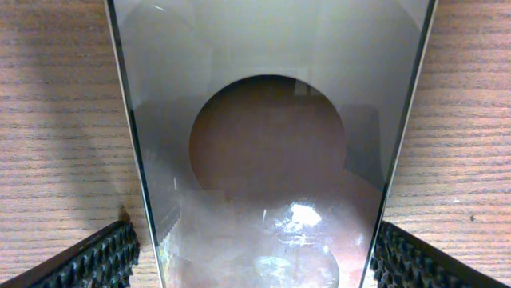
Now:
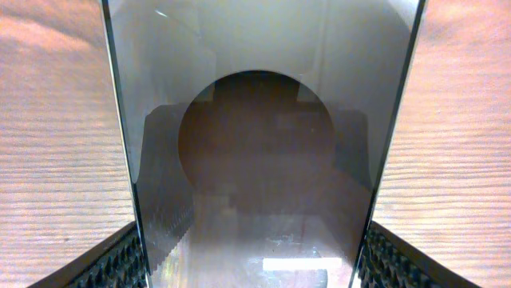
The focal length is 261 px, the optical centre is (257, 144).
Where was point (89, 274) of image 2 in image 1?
on the gripper
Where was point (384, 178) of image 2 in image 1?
[474, 179]
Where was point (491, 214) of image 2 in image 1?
out of view
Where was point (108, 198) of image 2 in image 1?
[41, 208]
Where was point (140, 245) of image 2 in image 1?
on the gripper
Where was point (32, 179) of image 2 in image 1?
out of view
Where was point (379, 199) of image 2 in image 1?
[460, 209]
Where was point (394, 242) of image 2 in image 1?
on the gripper
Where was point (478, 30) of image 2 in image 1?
out of view
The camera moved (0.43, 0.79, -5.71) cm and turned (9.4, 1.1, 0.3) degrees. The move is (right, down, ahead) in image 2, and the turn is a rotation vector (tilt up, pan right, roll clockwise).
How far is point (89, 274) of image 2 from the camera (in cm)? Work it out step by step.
Same point in image 1: it moves with the camera, so can't triangulate
Estimated depth: about 6.3 cm
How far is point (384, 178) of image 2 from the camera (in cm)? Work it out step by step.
Same point in image 1: (474, 179)
Lens distortion: small
Without the rotation = (474, 179) rotated by (-9.4, -1.1, -0.3) degrees = (473, 222)
Disparity in x = 473 - 384 = 89 px
Pixels from centre = 473 - 257 = 216 px
Depth = (focal length * move right - pixels from centre * move ahead) / disparity = (261 * 0.43 - 216 * (-5.71)) / 89 = (112.23 - (-1233.36)) / 89 = 1345.59 / 89 = 15.1 cm
